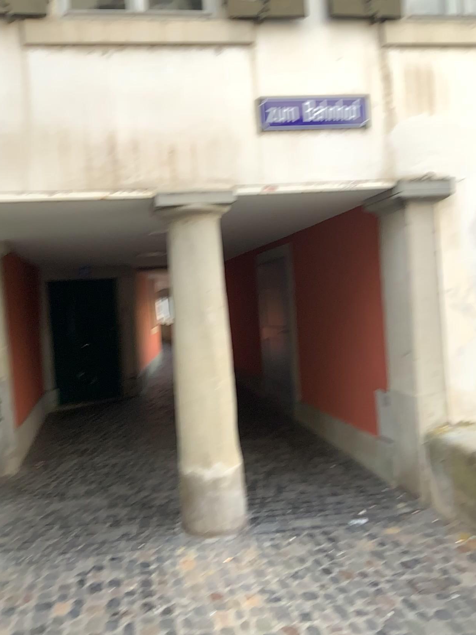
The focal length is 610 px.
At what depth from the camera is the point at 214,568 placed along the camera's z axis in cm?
351

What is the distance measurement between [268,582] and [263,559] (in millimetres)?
283

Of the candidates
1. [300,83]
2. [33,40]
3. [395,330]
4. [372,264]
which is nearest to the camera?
[33,40]

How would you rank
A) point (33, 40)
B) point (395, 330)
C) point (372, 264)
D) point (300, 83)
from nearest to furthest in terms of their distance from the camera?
point (33, 40)
point (300, 83)
point (395, 330)
point (372, 264)

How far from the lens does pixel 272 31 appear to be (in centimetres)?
404

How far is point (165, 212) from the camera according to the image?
415 centimetres

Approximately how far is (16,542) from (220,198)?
262 cm

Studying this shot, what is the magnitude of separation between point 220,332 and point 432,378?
1548 millimetres

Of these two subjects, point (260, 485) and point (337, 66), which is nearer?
point (337, 66)

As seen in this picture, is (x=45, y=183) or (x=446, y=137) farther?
(x=446, y=137)

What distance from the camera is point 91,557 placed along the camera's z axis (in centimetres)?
374

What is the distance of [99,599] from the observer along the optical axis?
10.5 feet

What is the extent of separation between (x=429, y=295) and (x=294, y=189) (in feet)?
3.96

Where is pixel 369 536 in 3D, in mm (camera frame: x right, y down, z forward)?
(824, 1375, 3830)

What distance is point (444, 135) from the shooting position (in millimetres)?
4286

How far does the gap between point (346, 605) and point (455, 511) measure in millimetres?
1173

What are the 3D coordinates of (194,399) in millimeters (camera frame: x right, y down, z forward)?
(-283, 532, 3979)

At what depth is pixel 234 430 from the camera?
13.7ft

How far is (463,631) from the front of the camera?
2769 mm

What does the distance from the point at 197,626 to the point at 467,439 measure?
2.15 metres

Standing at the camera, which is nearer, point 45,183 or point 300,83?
point 45,183

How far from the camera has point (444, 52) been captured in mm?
4274

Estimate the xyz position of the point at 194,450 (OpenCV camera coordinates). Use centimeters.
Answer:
(-28, 87, 399)
